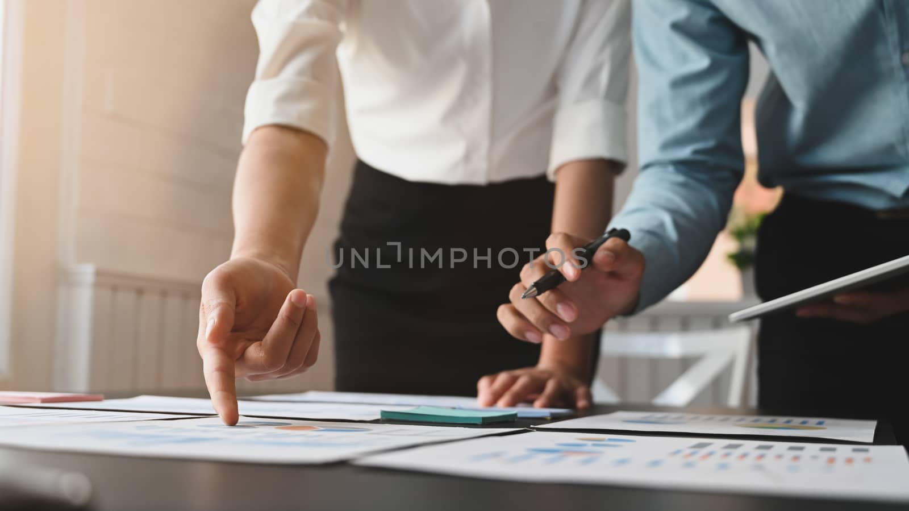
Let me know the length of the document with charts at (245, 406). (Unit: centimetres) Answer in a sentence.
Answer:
Physically, the document with charts at (245, 406) is about 33 centimetres in length.
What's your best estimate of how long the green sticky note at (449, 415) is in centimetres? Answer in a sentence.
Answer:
Along its longest axis, the green sticky note at (449, 415) measures 11 centimetres.
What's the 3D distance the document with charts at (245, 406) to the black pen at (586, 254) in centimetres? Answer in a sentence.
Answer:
The real-world distance between the document with charts at (245, 406) and the black pen at (586, 254) is approximately 35 centimetres.
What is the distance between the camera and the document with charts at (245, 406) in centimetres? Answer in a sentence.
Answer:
The camera is separated from the document with charts at (245, 406) by 122 centimetres.
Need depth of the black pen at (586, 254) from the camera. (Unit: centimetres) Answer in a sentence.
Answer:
From the viewpoint of this photo, the black pen at (586, 254) is 120 centimetres away.
